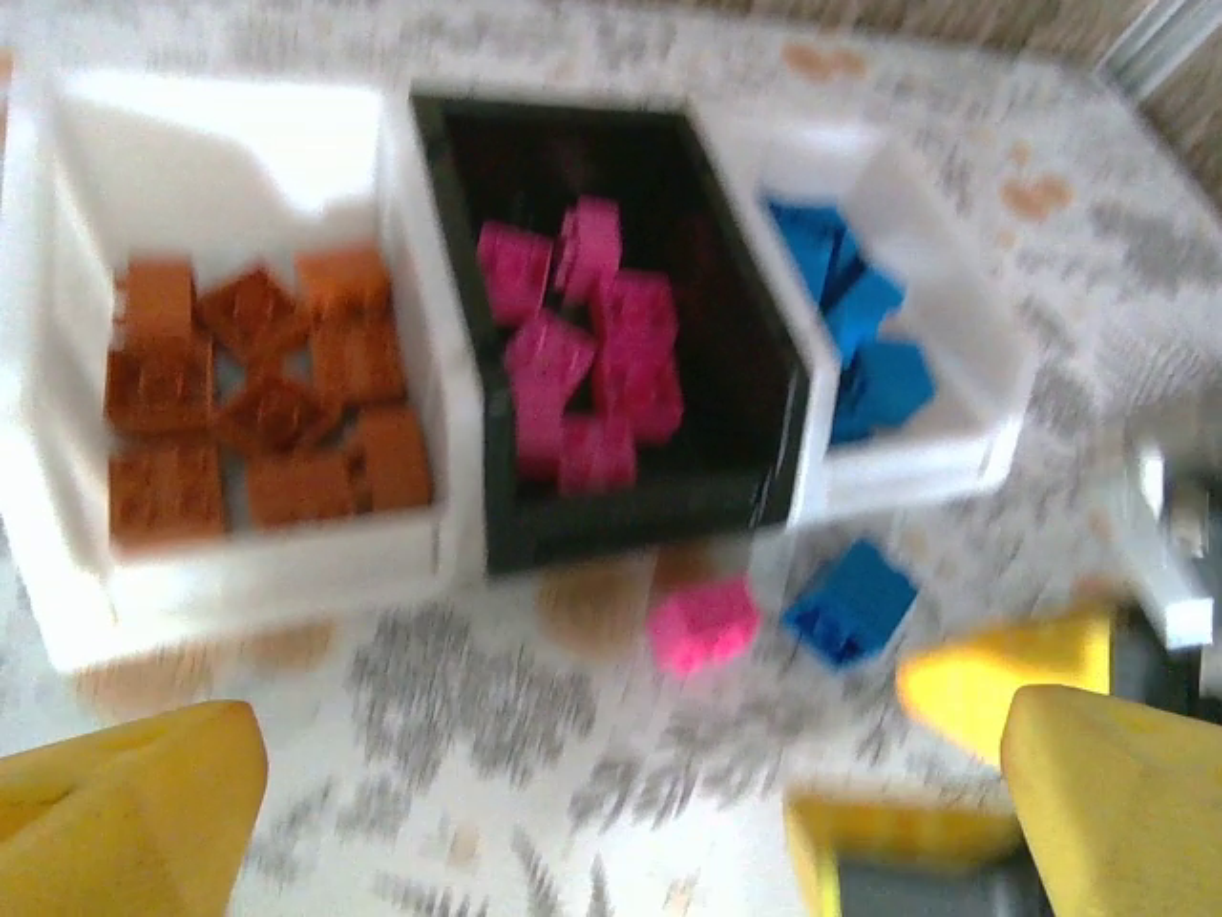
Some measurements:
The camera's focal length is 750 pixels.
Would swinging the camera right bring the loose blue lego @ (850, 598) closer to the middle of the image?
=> yes
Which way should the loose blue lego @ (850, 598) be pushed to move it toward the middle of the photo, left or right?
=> left
